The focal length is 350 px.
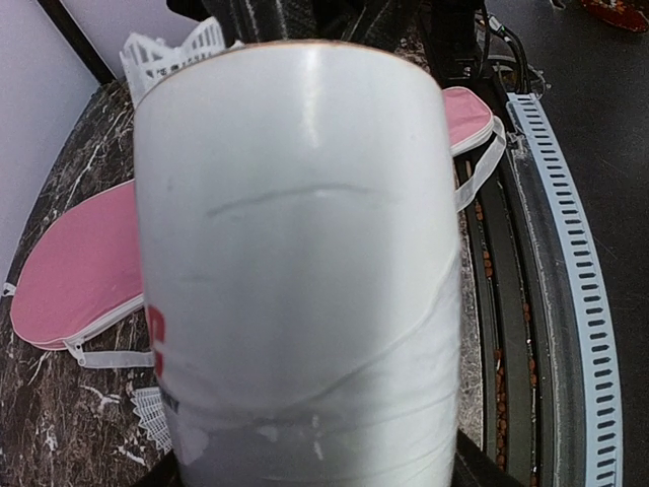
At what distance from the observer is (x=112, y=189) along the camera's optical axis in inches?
16.75

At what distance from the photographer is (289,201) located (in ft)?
0.163

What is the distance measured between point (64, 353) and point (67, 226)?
18.7cm

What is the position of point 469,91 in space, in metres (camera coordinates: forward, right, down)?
(0.337, 0.171, -0.170)

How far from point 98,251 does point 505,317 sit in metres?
0.454

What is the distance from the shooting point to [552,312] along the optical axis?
0.787ft

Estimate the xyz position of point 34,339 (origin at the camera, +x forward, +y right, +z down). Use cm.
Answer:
(33.4, -36.1, 12.1)

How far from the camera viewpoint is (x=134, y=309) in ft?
1.077

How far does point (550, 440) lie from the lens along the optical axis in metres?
0.196

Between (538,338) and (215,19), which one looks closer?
(215,19)

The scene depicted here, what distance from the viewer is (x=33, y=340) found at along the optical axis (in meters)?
0.333

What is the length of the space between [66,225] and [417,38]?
0.592 m

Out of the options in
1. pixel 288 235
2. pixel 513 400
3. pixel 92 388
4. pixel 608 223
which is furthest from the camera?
pixel 92 388

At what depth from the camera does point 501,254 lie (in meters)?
0.277

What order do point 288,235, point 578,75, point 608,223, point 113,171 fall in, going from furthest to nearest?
point 113,171, point 578,75, point 608,223, point 288,235

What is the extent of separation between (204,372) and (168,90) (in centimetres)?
4.8

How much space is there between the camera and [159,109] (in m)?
0.054

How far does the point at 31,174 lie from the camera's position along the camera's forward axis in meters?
0.531

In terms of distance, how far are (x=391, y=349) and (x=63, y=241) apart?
20.43 inches

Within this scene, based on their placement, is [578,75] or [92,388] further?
[578,75]

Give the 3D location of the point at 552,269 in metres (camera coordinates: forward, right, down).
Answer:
(0.255, 0.206, 0.021)

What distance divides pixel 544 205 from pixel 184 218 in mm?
334

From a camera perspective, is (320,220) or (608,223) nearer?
(320,220)
